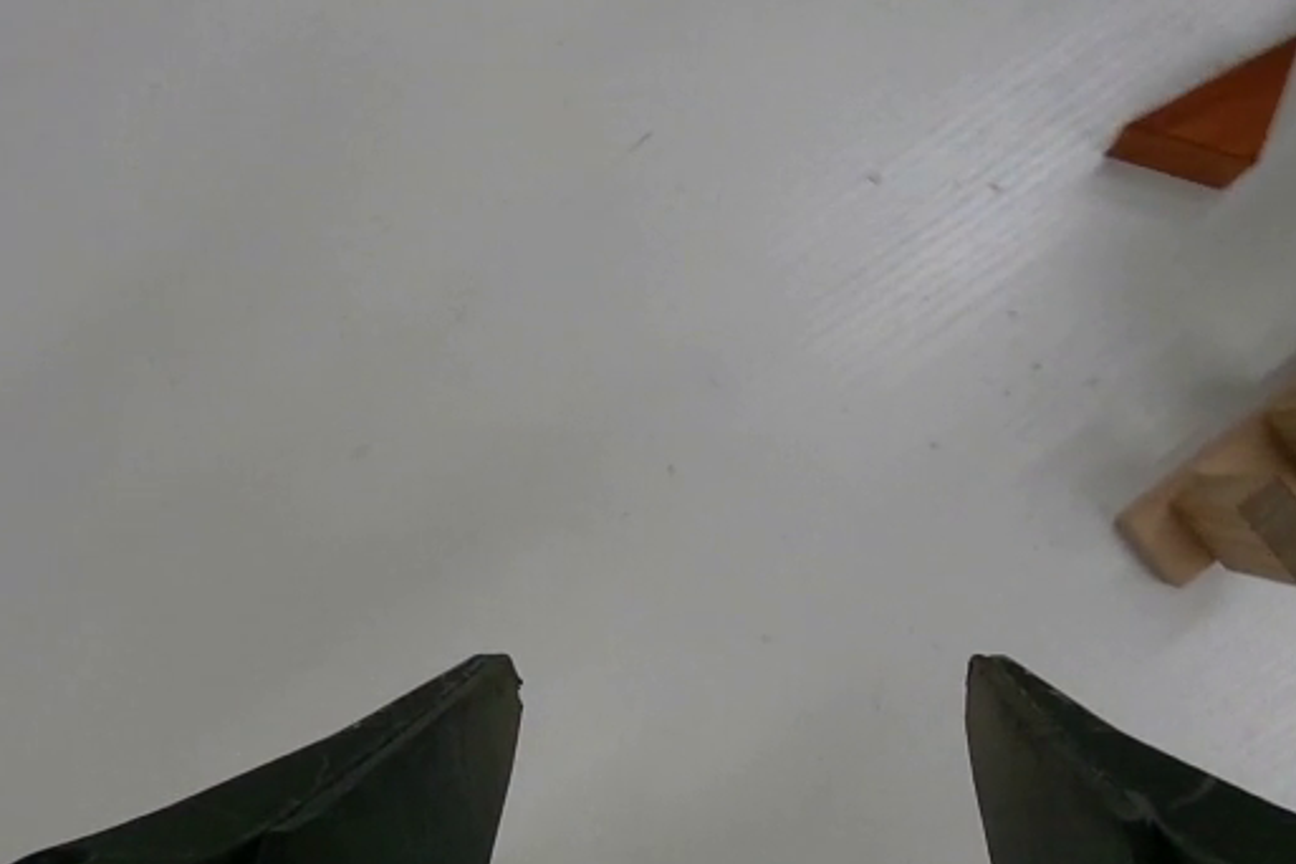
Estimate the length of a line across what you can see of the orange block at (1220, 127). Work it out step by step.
Physical size ≈ 2.9 cm
Endpoints: (1199, 86), (1244, 171)
Apparent size = √((1244 − 1199)² + (171 − 86)²) = 96 px
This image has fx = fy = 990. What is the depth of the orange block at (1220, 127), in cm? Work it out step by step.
Depth = focal length × physical size ÷ apparent size = 990 × 2.9 ÷ 96 = 29.9 cm
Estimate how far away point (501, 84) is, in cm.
34.4
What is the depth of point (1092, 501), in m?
0.340
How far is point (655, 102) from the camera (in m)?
0.341
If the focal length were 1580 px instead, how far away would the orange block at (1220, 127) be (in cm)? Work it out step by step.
Depth = focal length × physical size ÷ apparent size = 1580 × 2.9 ÷ 96 = 47.7 cm
